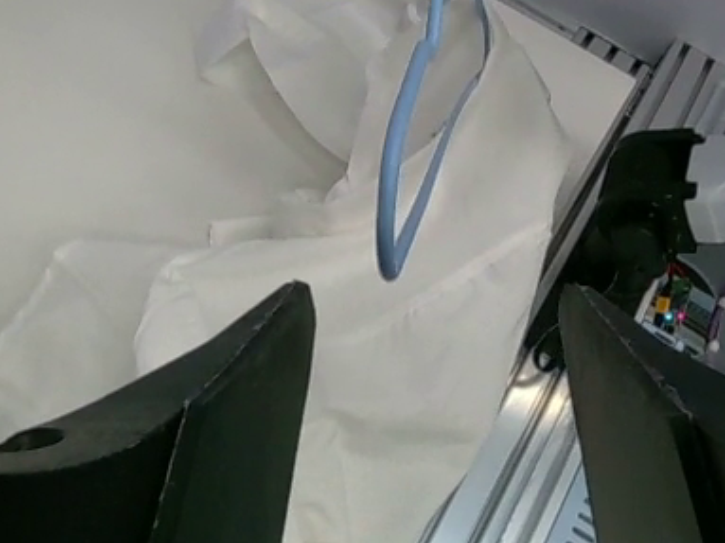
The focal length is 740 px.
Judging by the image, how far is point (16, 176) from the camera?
23.20 inches

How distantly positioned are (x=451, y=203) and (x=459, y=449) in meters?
0.161

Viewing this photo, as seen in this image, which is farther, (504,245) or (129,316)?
(129,316)

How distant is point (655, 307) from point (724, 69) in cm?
31.8

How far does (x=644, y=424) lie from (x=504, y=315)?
0.390m

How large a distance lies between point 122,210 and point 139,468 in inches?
21.51

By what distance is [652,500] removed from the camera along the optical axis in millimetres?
88

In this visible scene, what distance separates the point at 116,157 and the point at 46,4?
7.02 inches

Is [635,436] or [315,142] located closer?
[635,436]

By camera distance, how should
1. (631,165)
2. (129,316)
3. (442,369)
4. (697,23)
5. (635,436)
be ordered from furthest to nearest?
1. (697,23)
2. (129,316)
3. (631,165)
4. (442,369)
5. (635,436)

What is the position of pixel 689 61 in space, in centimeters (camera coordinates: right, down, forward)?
(35.1, -22.5, 74.1)

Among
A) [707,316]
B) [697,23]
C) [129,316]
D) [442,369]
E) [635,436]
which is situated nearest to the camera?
[635,436]

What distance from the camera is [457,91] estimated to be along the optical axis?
485mm

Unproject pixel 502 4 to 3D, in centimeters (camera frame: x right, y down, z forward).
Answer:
(14.8, -28.2, 75.0)

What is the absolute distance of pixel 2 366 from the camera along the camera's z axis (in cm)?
52.4

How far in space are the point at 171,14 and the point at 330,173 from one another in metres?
0.220

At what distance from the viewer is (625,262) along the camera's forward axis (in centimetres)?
52.2

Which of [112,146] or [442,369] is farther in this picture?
[112,146]

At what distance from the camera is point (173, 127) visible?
0.626 m

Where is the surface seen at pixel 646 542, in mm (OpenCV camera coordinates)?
(35, 34, 91)

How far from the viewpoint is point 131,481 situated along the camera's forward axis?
69mm

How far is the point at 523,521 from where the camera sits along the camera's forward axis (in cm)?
51.7

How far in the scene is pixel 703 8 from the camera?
27.90 inches
